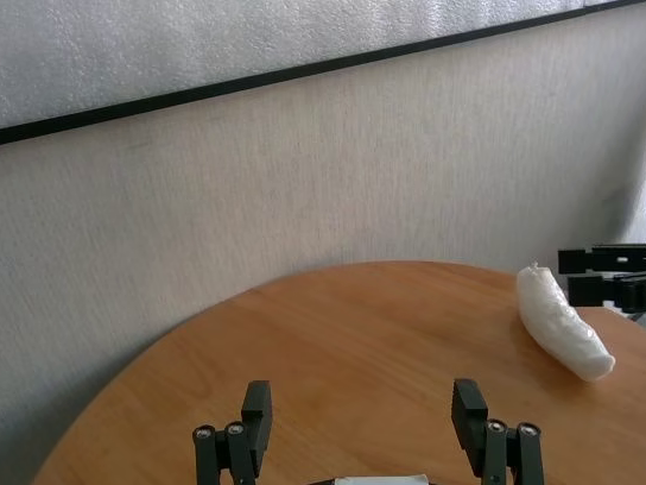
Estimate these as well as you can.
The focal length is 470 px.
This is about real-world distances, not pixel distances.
dist pixel <62, 178> to pixel <614, 215> = 1.186 metres
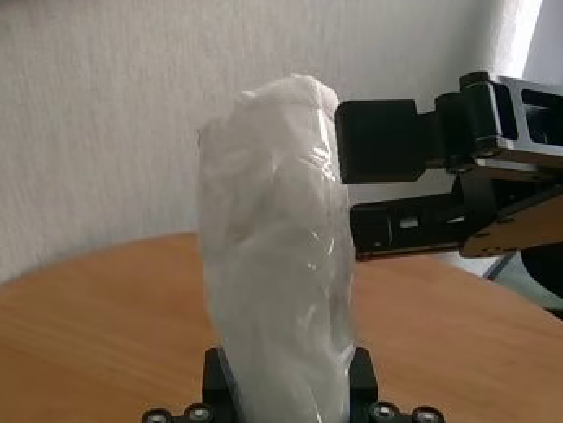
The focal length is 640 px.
dist pixel <174, 23> to pixel <498, 314> = 0.387 metres
